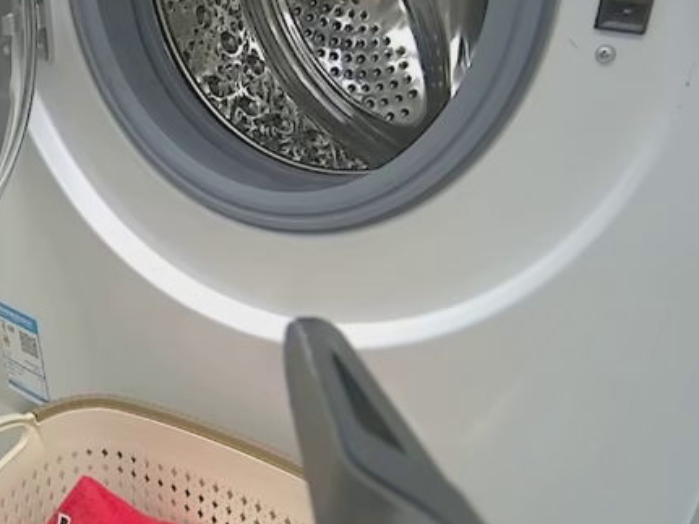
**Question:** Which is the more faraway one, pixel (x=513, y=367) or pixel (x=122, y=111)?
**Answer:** pixel (x=122, y=111)

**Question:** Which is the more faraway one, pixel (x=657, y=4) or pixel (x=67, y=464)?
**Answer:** pixel (x=67, y=464)

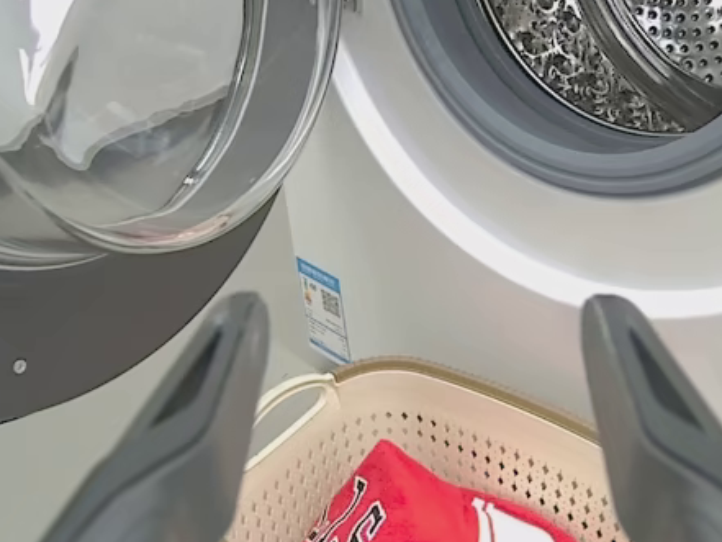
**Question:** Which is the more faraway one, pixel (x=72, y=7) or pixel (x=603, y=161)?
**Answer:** pixel (x=603, y=161)

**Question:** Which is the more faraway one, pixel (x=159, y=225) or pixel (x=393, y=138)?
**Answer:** pixel (x=393, y=138)

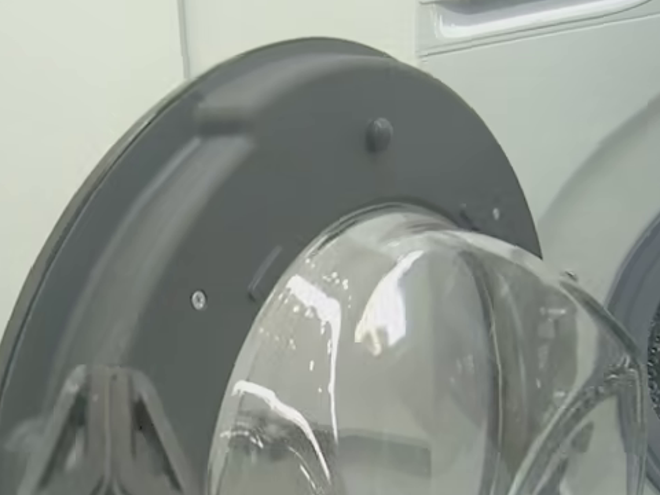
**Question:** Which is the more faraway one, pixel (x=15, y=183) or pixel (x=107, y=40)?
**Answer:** pixel (x=107, y=40)

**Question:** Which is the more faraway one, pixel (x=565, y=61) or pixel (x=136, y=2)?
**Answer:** pixel (x=136, y=2)

